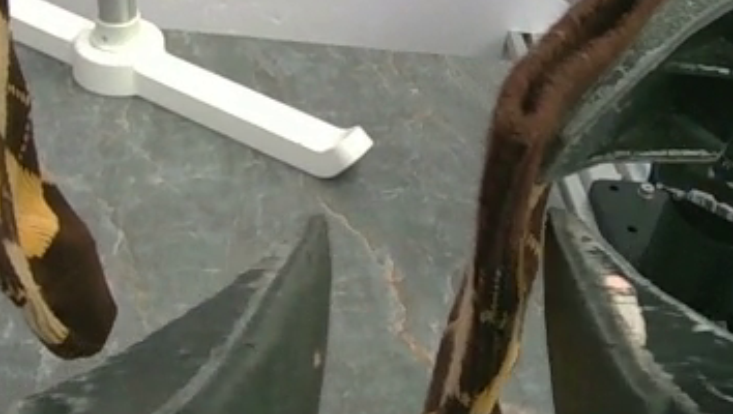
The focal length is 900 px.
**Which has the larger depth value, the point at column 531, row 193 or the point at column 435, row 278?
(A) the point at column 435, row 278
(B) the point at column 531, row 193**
A

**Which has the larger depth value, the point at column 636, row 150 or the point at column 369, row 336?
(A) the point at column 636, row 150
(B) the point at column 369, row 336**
B

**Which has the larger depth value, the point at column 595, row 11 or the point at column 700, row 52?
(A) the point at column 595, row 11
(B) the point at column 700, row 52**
B

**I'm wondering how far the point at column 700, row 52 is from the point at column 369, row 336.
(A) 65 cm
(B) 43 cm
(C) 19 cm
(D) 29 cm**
D

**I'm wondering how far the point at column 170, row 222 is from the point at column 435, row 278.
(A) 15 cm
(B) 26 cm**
A

